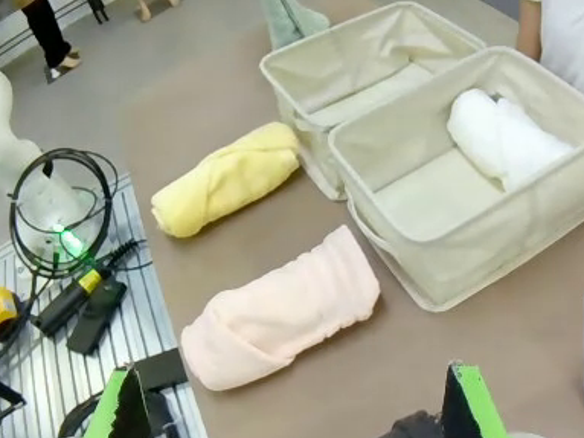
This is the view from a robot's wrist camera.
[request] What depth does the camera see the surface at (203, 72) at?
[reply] 1.122 meters
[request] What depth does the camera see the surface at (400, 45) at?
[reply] 0.886 meters
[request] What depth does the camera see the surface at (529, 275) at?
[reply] 0.606 meters
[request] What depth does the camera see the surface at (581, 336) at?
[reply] 0.537 meters
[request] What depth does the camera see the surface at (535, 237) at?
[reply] 0.590 meters
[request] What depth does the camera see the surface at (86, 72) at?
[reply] 3.364 meters
